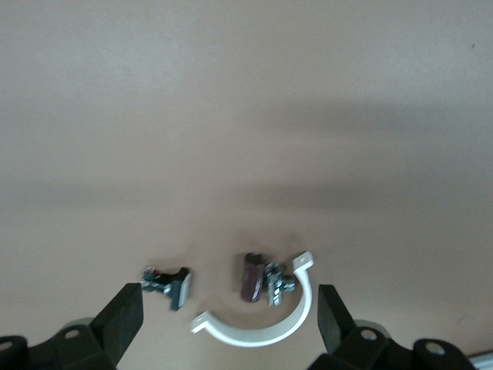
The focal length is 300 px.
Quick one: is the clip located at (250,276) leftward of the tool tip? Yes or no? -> no
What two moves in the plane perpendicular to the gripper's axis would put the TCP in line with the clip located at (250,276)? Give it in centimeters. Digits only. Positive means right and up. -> 1.2, -7.3
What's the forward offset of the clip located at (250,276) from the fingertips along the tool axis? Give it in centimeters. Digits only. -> 22.1
